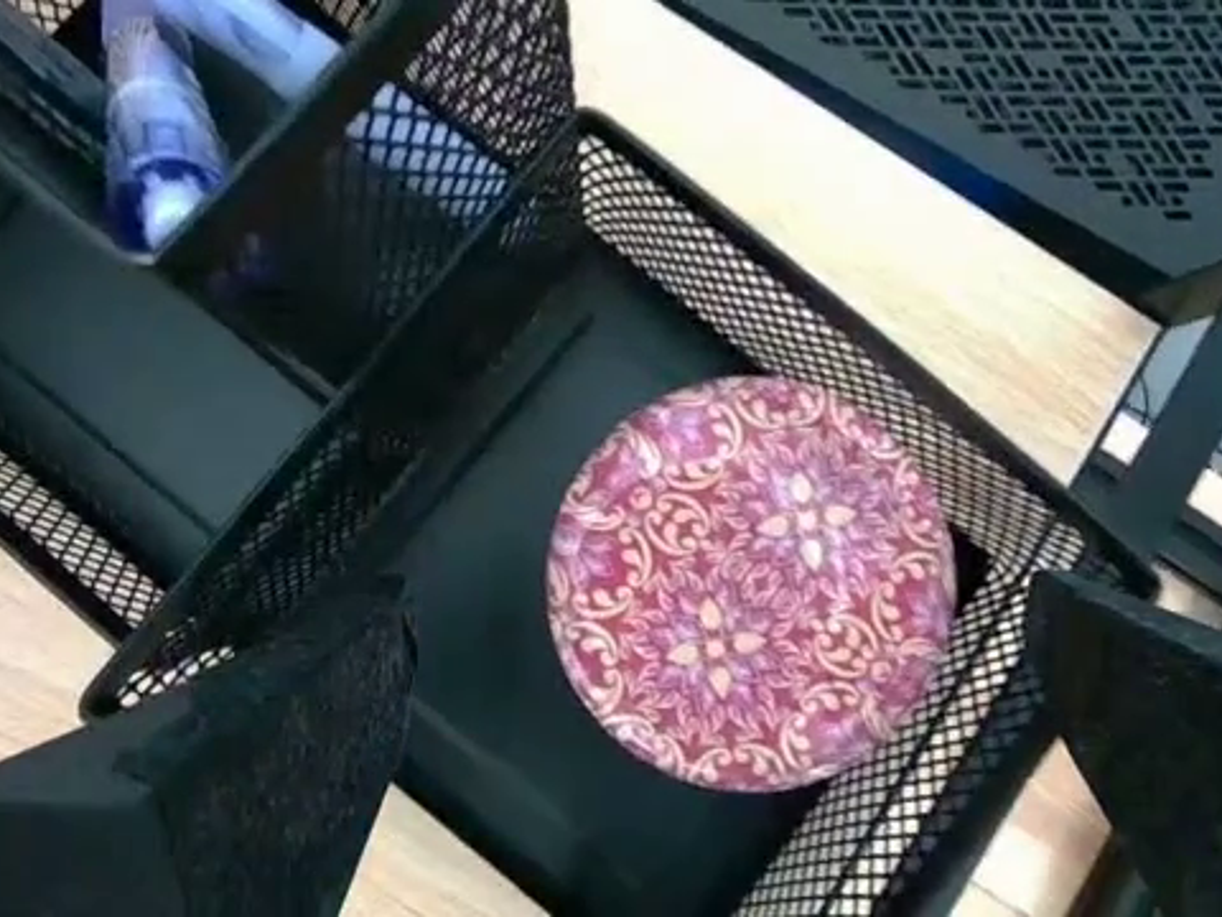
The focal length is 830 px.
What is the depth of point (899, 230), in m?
0.170
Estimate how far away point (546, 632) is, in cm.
16.0
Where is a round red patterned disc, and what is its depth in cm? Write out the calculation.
Location: (759, 574)
Edge pixels: (605, 730), (895, 440)
Size in the image = √((895 - 605)² + (730 - 440)²) = 410 px
True size ≈ 6.2 cm
Depth = focal length · true size / size in the image = 830 · 6.2 / 410 = 12.6 cm
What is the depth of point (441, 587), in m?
0.160
